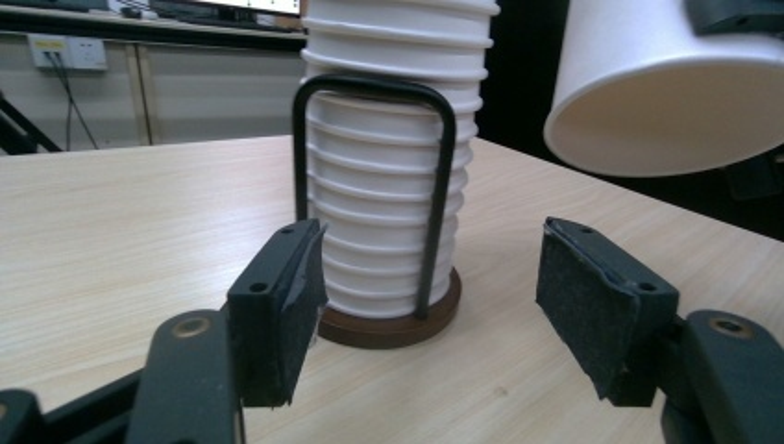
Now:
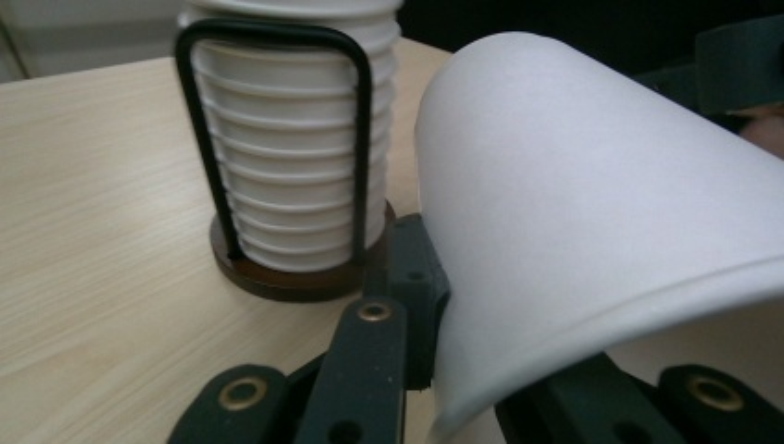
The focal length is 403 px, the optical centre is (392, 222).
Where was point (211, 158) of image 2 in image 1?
[303, 196]
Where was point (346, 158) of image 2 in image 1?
[423, 206]
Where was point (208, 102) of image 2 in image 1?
[310, 146]
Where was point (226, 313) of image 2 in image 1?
hidden
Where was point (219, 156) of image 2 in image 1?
[310, 195]
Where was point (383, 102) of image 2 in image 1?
[462, 160]
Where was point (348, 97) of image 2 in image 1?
[432, 148]
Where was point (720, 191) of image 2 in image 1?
moved
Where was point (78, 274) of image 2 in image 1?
[166, 294]
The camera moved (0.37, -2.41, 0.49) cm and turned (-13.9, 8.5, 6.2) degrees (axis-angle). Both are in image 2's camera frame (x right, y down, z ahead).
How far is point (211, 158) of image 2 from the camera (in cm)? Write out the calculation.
Match in image 1: (303, 196)
Lens distortion: small
With the camera's turn undone = (303, 196) rotated by (13.9, -8.5, -6.2) degrees = (224, 105)
Parallax in y = 105 − 158 = -53 px
Pixels from centre = 105 − 222 = -117 px
Depth = (focal length × move down − pixels from centre × move ahead) ÷ parallax = (403 × (-2.41) − (-117) × 0.49) ÷ (-53) = (-971.23 − (-57.33)) ÷ (-53) = -913.9 ÷ (-53) = 17.2 cm
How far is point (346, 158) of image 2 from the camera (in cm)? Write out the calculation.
Match in image 1: (423, 206)
Lens distortion: small
With the camera's turn undone = (423, 206) rotated by (13.9, -8.5, -6.2) degrees = (355, 105)
Parallax in y = 105 − 158 = -53 px
Pixels from centre = 105 − 222 = -117 px
Depth = (focal length × move down − pixels from centre × move ahead) ÷ parallax = (403 × (-2.41) − (-117) × 0.49) ÷ (-53) = (-971.23 − (-57.33)) ÷ (-53) = -913.9 ÷ (-53) = 17.2 cm
